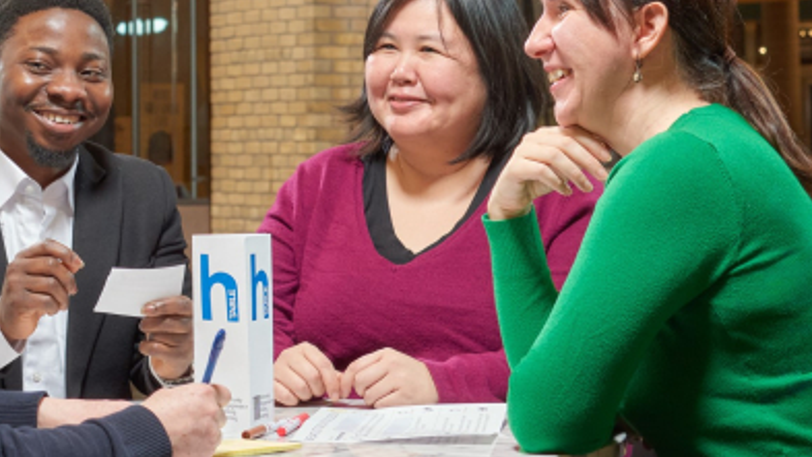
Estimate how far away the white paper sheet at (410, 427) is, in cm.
207.0
